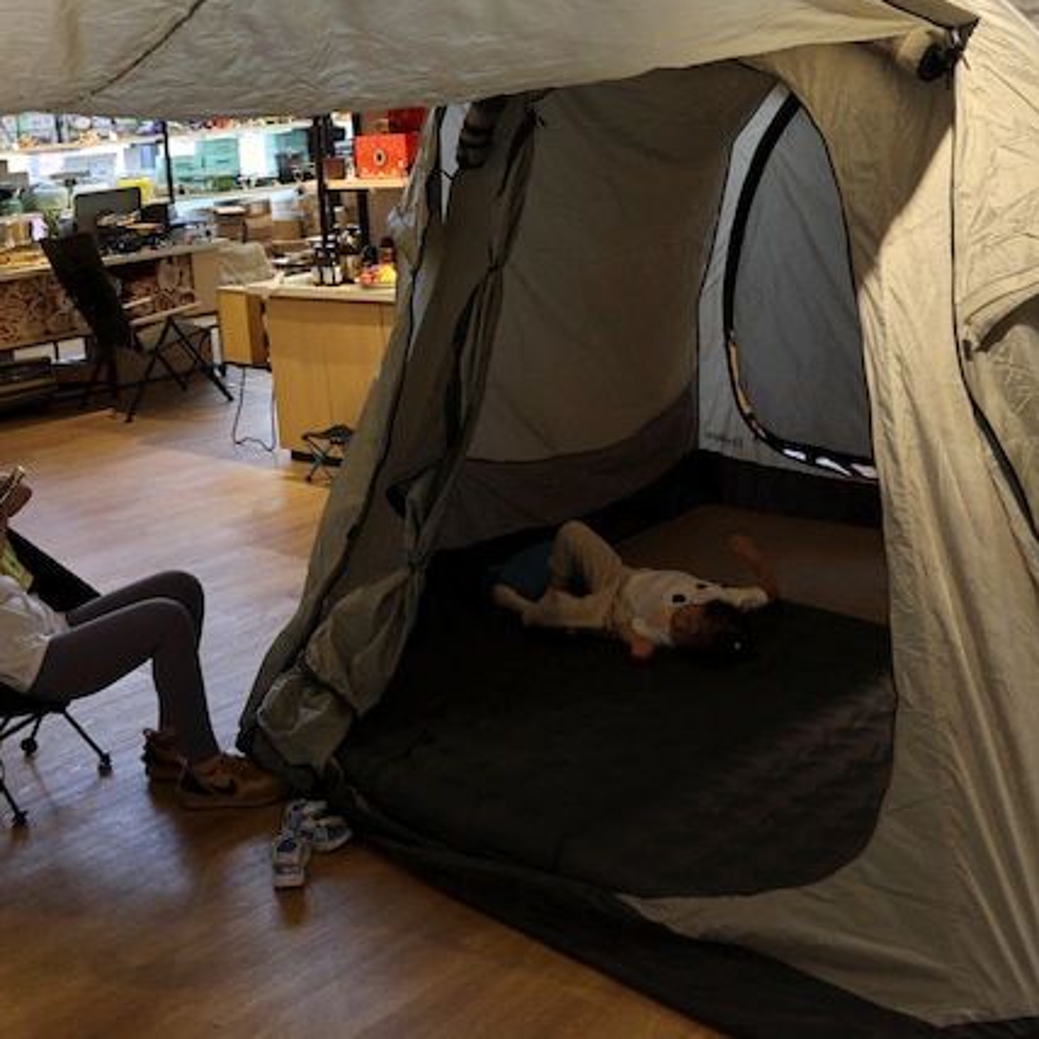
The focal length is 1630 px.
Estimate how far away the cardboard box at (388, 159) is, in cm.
718.4
